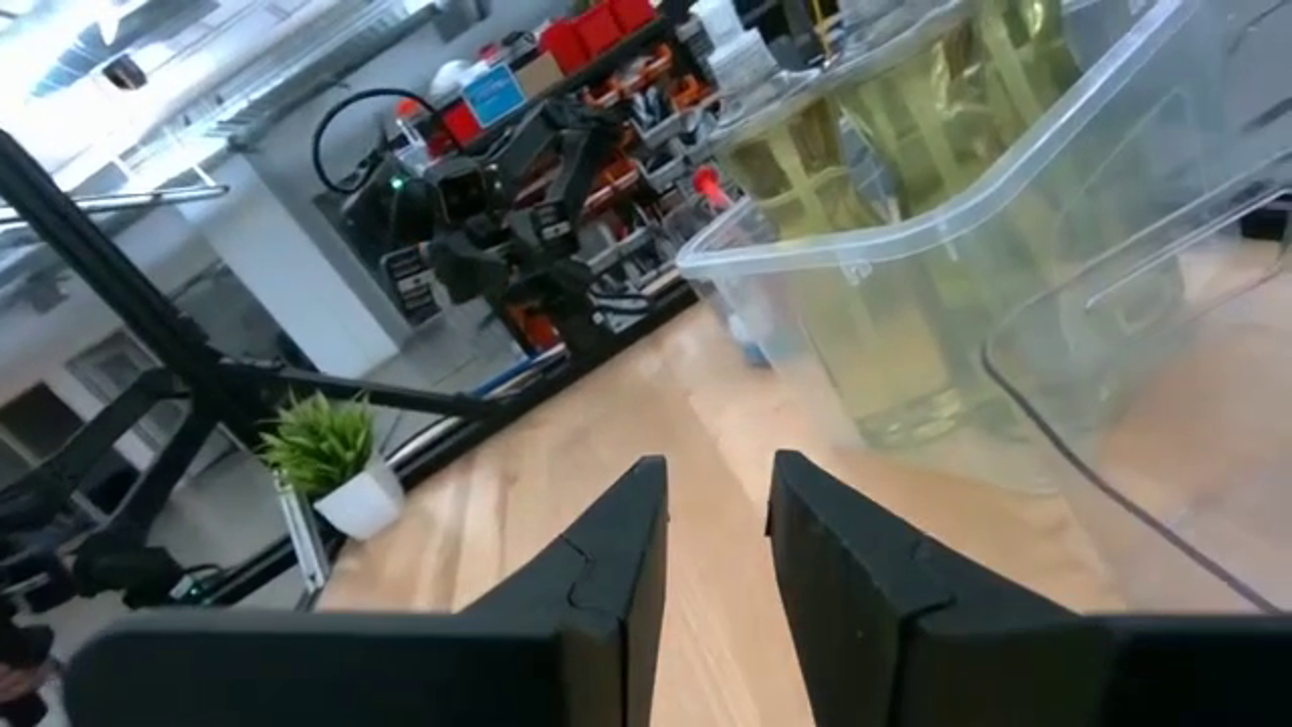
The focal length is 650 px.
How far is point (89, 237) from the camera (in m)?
0.64
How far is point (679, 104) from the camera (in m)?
2.27
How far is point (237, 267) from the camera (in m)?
5.01
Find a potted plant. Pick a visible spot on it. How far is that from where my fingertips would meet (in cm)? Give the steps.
Where the fingertips would meet: at (712, 479), depth ≈ 10.9 cm
Potted plant: at (326, 461), depth ≈ 66.6 cm
Forward = object depth - fingertip depth = 66.6 - 10.9 = 55.7 cm
Right of the fingertips ≈ -34.2 cm
Down from the fingertips ≈ 7.7 cm
Straight-line distance = sqrt(forward^2 + right^2 + down^2) = sqrt(55.7^2 + (-34.2)^2 + 7.7^2) = 65.8 cm
